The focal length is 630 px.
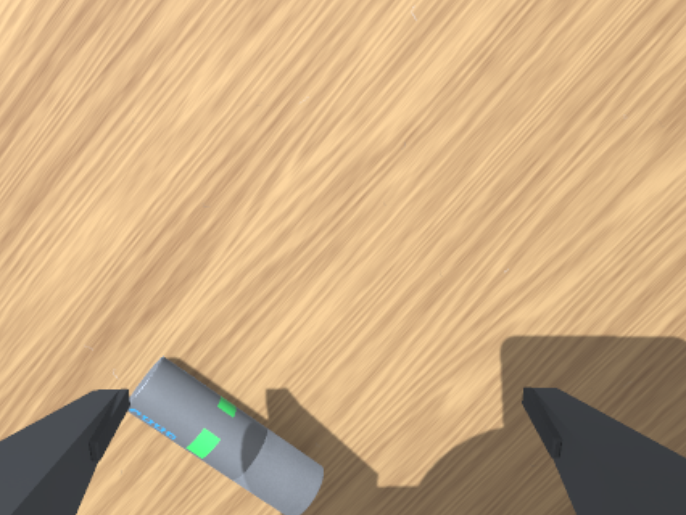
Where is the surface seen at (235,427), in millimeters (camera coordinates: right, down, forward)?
(-36, 57, 208)

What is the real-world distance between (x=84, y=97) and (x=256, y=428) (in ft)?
0.40

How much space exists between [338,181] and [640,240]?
4.19 inches

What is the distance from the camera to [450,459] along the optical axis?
23.5cm

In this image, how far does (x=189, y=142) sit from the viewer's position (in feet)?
0.65

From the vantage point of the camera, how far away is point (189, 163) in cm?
20.1

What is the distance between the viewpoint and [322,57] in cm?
19.5

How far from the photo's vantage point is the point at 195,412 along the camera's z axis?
0.20m

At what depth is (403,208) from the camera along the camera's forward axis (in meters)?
0.21

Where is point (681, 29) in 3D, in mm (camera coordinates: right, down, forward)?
(107, -72, 199)

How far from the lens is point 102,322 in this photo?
0.21m

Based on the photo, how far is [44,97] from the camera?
0.19 meters
